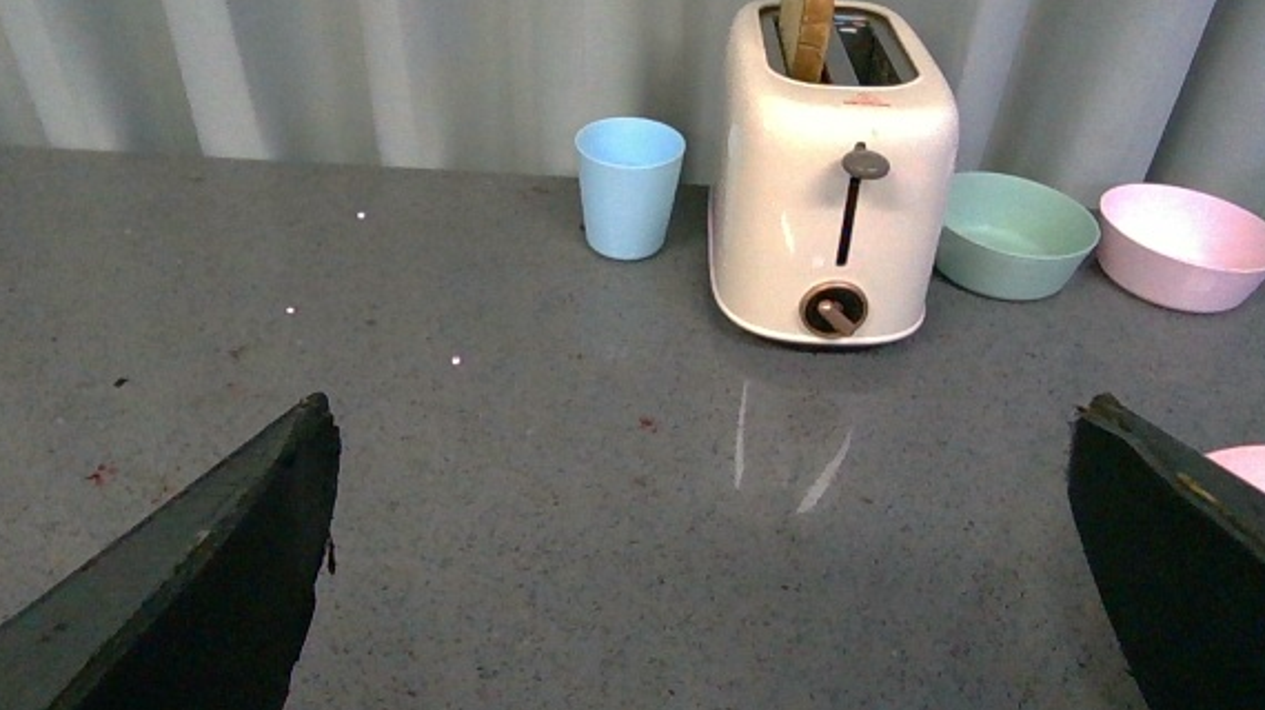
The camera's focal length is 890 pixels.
Check whether the toaster located at [835, 167] measures more than 8 inches from side to side. (yes/no) -> No
